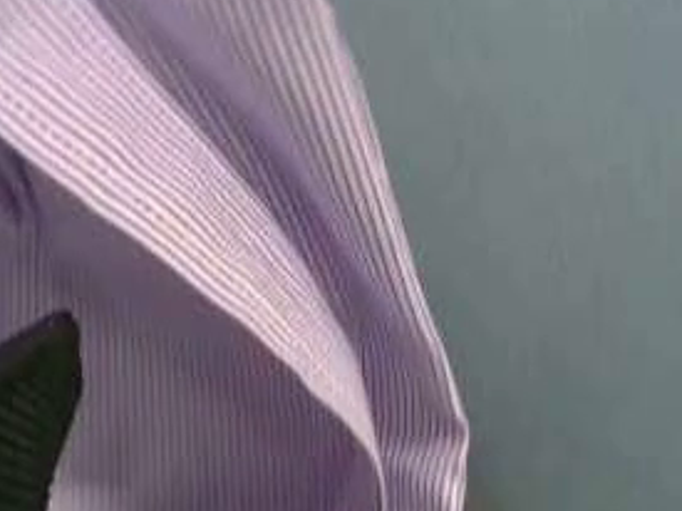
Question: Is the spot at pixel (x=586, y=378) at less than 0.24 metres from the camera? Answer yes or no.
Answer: no

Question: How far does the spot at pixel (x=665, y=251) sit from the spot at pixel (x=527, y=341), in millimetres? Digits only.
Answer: 82

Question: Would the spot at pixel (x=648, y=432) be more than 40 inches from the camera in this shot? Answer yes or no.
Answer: no

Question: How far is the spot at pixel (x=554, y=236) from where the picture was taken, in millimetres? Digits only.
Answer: 434

